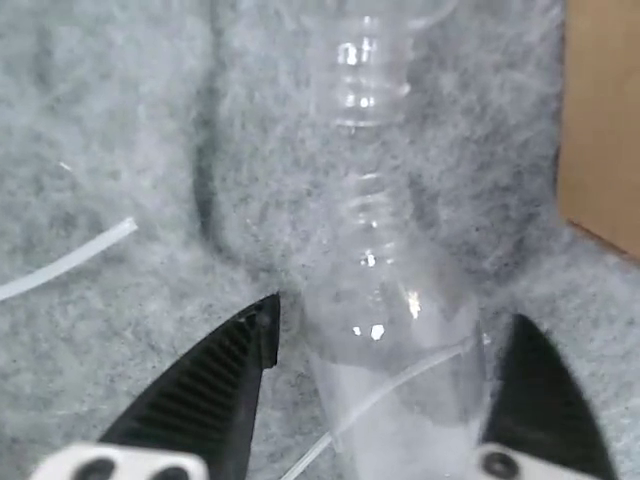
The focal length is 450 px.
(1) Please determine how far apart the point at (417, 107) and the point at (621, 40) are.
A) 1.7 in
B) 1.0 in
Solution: A)
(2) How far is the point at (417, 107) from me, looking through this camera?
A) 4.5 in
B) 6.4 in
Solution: A)
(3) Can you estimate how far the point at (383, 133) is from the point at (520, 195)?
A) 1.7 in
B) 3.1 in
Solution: A)
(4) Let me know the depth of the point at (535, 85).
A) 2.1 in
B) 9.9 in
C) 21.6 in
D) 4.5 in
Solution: D)
